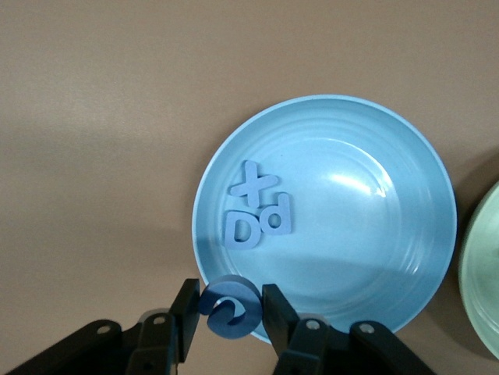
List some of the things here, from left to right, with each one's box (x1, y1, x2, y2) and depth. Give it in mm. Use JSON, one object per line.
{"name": "blue plate", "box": [193, 95, 457, 332], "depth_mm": 246}
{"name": "blue foam letter", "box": [224, 211, 261, 250], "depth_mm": 243}
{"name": "blue plus sign", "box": [230, 161, 278, 208], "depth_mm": 240}
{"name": "blue foam letter", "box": [260, 193, 291, 235], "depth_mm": 239}
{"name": "green plate", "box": [459, 183, 499, 359], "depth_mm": 239}

